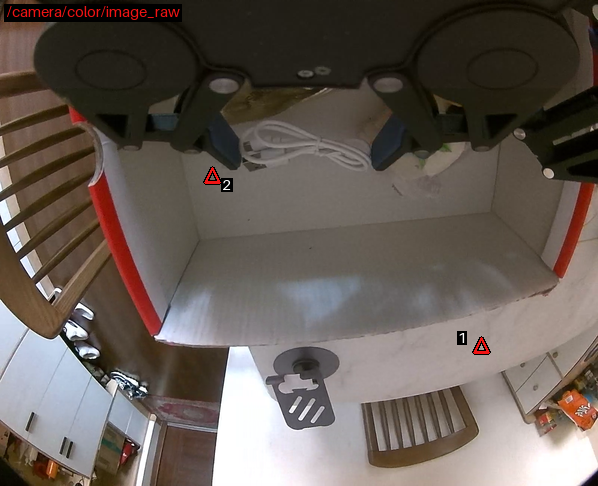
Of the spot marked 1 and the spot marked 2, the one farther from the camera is the spot marked 1.
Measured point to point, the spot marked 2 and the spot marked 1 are 426 millimeters apart.
